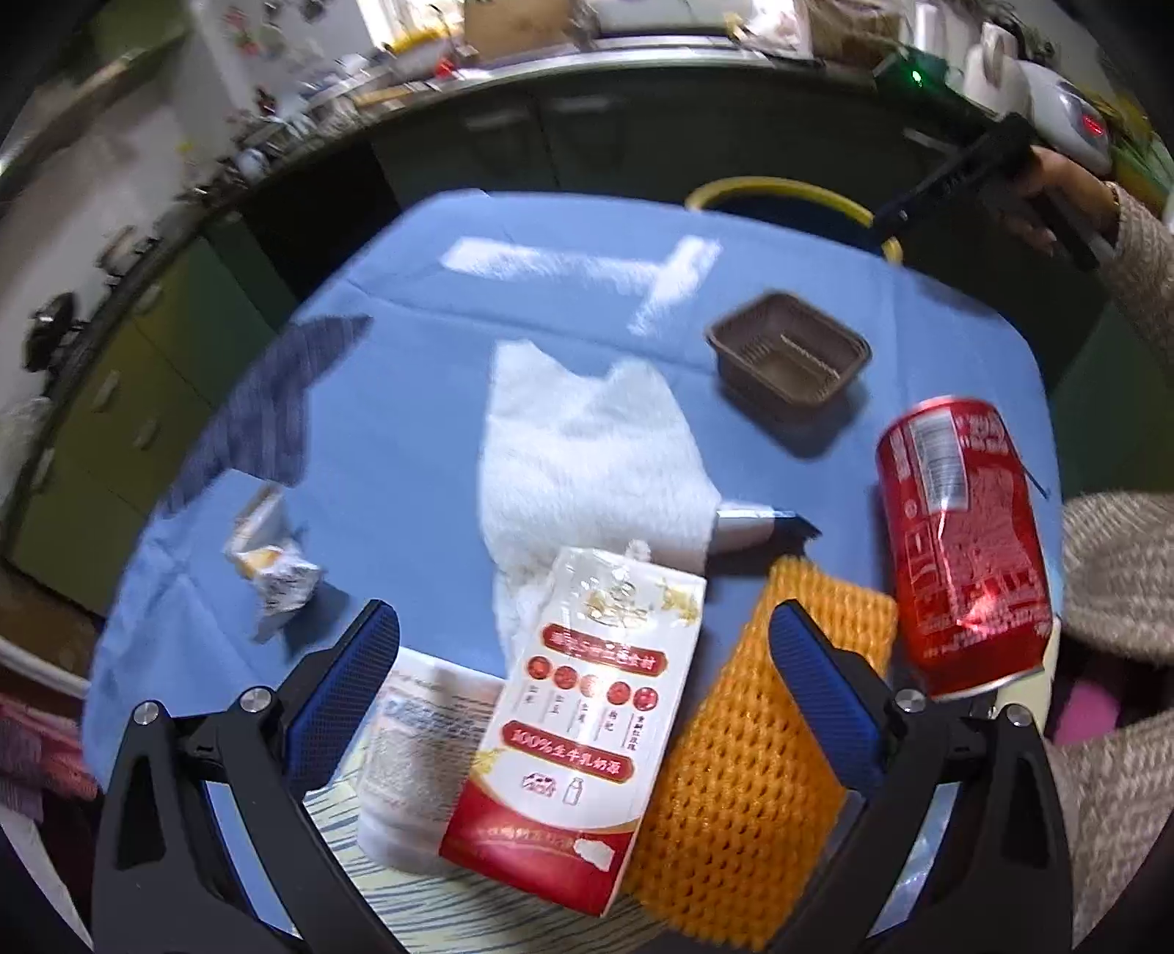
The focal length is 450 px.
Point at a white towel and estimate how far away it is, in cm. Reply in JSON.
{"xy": [585, 461], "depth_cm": 18.5}
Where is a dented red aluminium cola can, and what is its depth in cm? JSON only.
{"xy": [968, 494], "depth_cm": 11.2}
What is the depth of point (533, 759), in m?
0.112
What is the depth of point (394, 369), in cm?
27.6
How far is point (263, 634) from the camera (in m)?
0.171
